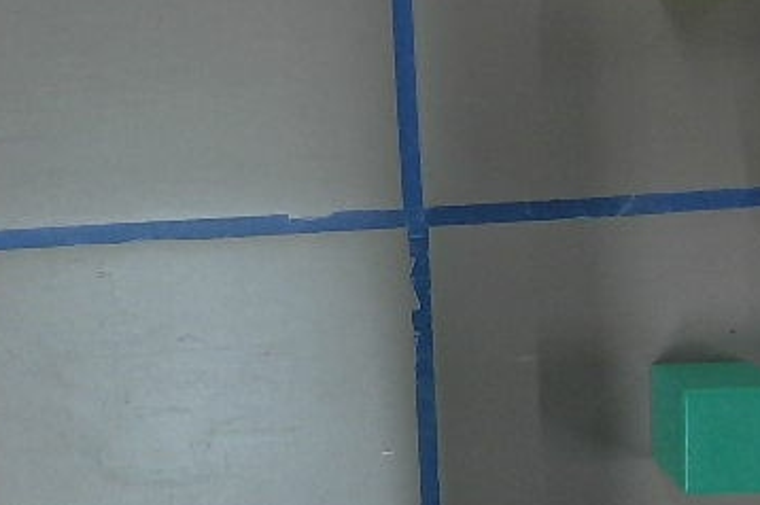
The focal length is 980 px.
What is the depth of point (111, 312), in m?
0.50
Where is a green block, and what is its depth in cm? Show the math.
Position in the image: (720, 414)
Edges: (722, 363), (722, 493)
Size in the image = 493 - 363 = 130 px
Physical size ~ 6.2 cm
Distance from the camera = focal length * physical size / size in the image = 980 * 6.2 / 130 = 46.7 cm
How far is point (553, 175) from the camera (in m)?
0.48
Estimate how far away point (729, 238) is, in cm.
48.3
